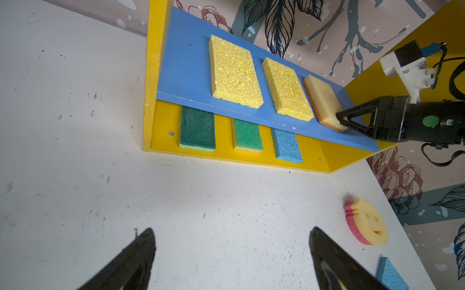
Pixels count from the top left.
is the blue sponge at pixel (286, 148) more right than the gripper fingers yes
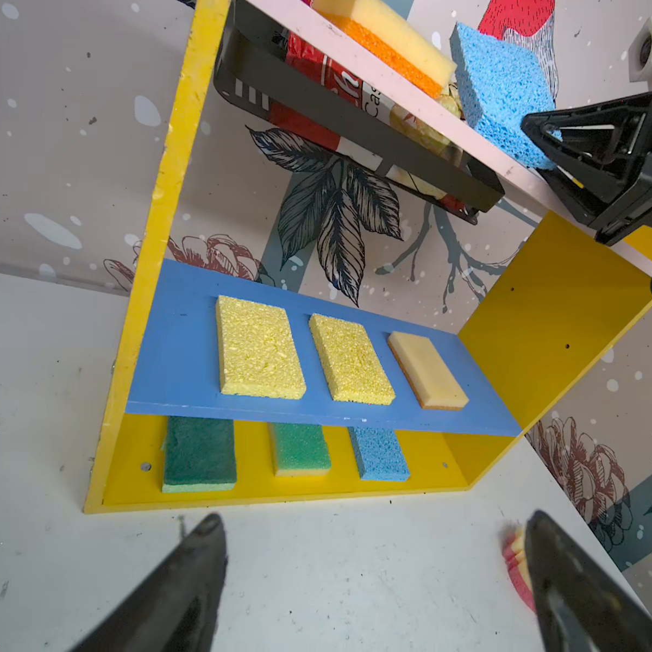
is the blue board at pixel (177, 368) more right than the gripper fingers no
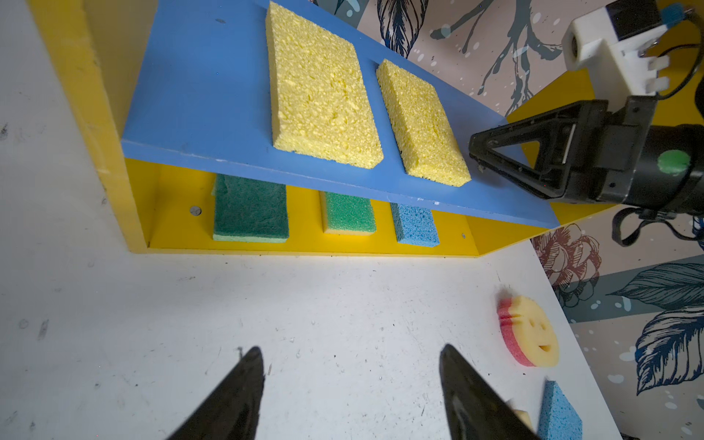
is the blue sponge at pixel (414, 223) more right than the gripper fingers yes
